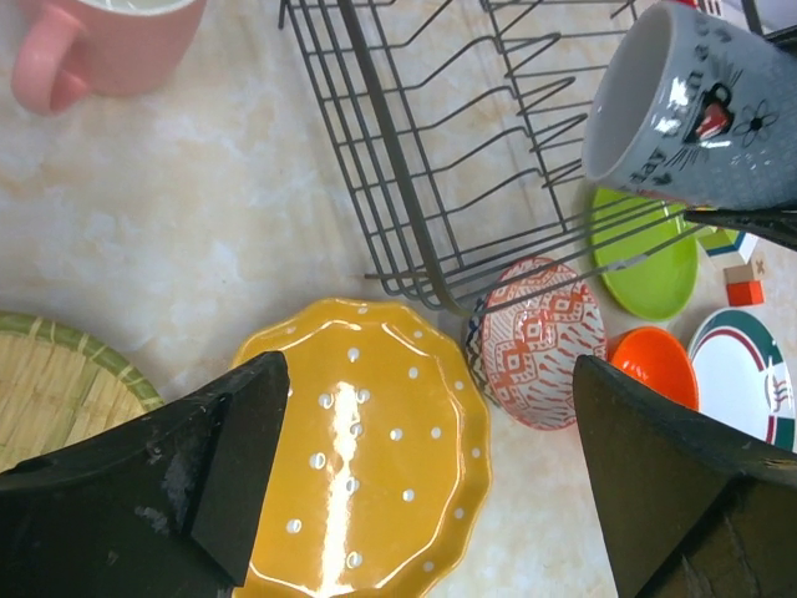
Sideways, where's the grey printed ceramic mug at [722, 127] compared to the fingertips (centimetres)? Estimate: 10.0 cm to the right.
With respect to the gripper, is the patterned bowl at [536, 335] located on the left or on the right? It's right for the patterned bowl at [536, 335].
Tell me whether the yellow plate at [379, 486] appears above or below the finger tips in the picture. In the picture, the yellow plate at [379, 486] is below the finger tips.
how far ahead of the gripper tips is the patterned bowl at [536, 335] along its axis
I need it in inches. 6.6 in or so.
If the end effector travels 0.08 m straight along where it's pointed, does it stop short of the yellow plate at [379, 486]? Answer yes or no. No.
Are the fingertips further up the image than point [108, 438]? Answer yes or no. Yes.
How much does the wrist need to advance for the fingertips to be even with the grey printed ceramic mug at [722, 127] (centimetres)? 7.9 cm along the approach axis.
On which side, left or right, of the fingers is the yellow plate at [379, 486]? Looks like left.
